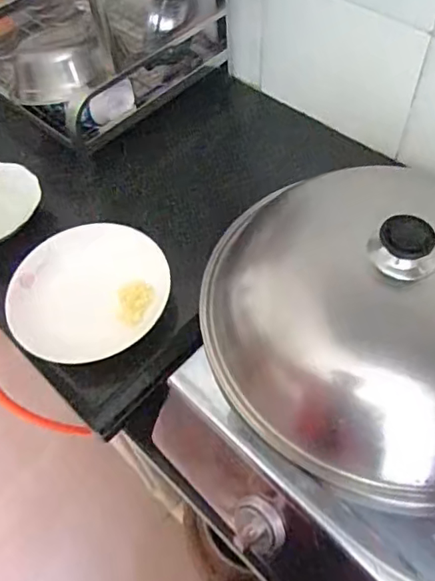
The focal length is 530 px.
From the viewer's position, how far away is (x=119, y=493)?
128.3 centimetres

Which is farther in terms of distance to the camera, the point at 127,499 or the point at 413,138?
the point at 127,499

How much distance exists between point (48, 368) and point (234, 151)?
429mm

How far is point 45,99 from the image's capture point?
0.68 m

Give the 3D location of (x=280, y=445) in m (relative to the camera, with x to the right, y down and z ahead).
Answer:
(0.061, 0.143, 0.522)

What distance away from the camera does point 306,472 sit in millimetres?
510

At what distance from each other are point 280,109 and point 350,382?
47.0 cm

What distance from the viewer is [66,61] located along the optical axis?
0.66 metres

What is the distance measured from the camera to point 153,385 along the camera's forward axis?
0.58 metres

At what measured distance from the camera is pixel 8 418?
4.230 feet

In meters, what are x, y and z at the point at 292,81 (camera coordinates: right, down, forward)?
(0.120, -0.335, 0.807)

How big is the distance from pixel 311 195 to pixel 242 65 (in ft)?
1.01

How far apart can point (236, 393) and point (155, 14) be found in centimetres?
51.1

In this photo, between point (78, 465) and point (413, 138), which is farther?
point (78, 465)

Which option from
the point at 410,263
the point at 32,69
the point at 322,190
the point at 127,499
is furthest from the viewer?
the point at 127,499

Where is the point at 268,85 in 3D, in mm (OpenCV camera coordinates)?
(82, -329, 814)

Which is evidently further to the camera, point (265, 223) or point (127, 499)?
point (127, 499)

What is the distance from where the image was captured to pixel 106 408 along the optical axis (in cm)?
57.6

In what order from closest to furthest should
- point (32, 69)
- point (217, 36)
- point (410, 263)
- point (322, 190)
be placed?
point (410, 263) → point (322, 190) → point (32, 69) → point (217, 36)

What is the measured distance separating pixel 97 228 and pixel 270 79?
383 mm

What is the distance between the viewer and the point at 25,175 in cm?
67.4

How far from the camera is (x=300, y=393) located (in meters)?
0.56

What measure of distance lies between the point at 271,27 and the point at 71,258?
0.44m
